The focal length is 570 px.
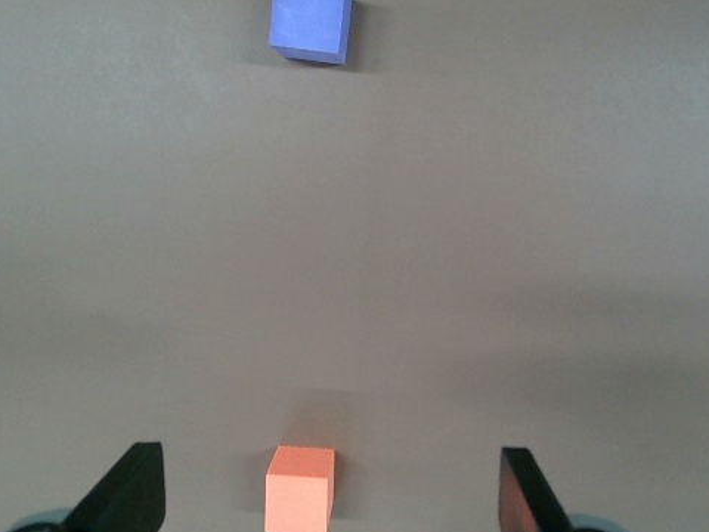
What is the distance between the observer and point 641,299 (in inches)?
21.66

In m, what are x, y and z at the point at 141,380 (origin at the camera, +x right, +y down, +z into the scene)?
(-0.222, 0.119, 0.606)

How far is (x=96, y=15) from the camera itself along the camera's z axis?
53.6cm

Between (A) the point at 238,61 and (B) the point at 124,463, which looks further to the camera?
(A) the point at 238,61

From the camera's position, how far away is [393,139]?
0.539 meters

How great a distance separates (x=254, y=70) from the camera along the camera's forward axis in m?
0.536

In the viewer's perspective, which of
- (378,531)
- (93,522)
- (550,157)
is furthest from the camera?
(378,531)

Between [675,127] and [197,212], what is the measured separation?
1.522 feet

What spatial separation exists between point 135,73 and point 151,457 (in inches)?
19.09

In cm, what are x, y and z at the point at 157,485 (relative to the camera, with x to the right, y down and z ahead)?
(-5.1, 5.7, 15.2)

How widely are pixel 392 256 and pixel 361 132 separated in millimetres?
123

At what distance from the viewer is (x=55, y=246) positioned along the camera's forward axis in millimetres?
584

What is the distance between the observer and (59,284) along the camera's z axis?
23.30 inches

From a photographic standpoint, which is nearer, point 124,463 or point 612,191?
point 124,463

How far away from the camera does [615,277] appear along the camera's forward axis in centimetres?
54.8

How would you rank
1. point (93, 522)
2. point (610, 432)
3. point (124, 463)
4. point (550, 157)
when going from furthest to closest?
point (610, 432) → point (550, 157) → point (124, 463) → point (93, 522)

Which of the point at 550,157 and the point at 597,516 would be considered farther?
the point at 597,516

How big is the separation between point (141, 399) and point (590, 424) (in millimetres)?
466

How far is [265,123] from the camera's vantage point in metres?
0.545

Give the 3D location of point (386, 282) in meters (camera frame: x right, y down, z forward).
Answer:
(0.032, 0.016, 0.566)

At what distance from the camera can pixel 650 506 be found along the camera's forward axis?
23.22 inches

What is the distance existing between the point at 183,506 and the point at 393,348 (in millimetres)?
292

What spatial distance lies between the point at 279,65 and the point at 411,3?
0.134 meters
